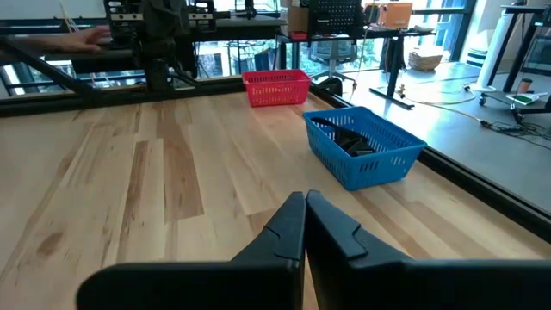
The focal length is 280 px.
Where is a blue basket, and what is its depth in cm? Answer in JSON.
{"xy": [377, 168], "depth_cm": 34.0}
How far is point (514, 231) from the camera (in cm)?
29.4
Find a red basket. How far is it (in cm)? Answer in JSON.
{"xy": [278, 87], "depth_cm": 61.1}
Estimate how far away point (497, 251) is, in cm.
27.1
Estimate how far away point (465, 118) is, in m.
2.773
